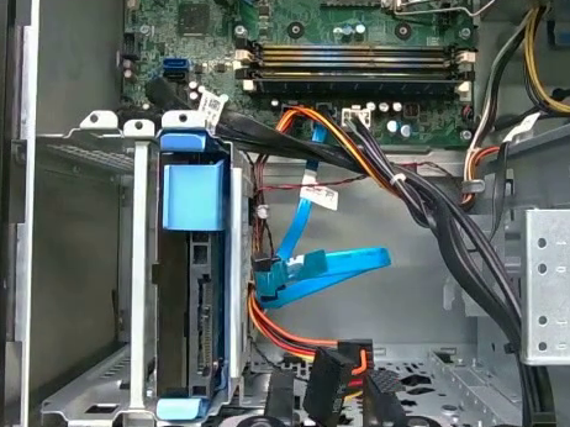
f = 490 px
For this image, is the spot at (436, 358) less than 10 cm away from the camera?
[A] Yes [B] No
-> [B] No
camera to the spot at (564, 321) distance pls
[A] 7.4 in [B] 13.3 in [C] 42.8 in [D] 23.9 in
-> [A] 7.4 in
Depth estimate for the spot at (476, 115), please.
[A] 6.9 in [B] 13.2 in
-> [B] 13.2 in
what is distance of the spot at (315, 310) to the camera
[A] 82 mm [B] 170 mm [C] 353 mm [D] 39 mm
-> [C] 353 mm
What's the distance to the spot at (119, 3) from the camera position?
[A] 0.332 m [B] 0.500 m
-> [A] 0.332 m
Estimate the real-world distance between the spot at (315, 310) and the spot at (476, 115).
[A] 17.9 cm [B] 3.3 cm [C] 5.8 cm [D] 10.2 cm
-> [A] 17.9 cm
